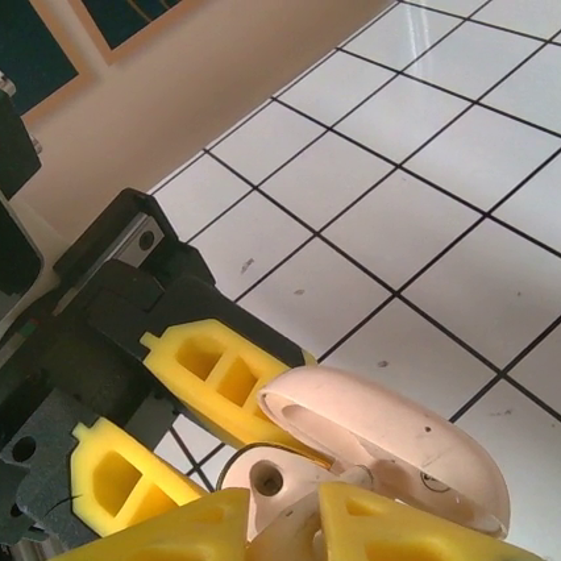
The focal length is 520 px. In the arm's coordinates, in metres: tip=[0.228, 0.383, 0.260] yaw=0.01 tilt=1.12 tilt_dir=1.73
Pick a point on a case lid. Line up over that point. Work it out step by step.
Case lid: at (404, 435)
Where the gripper would land: (283, 513)
Error right in the picture ~ 0.023 m
Error up in the picture ~ 0.013 m
Picture right, in the arm's axes = (cos(yaw), sin(yaw)) = (cos(0.01), sin(0.01)) = (1.000, 0.010)
Picture up, in the arm's axes = (-sin(yaw), cos(yaw)) = (-0.010, 1.000)
Move = error right * picture right + error up * picture up = 0.023 * (1.000, 0.010) + 0.013 * (-0.010, 1.000) = (0.023, 0.013) m
Target = tip + move = (0.228, 0.383) + (0.023, 0.013) = (0.251, 0.396) m
Distance to move = sqrt(0.023**2 + 0.013**2) = 0.026 m
Lined up already (within 0.02 m)? 0.026 >= 0.02, so no
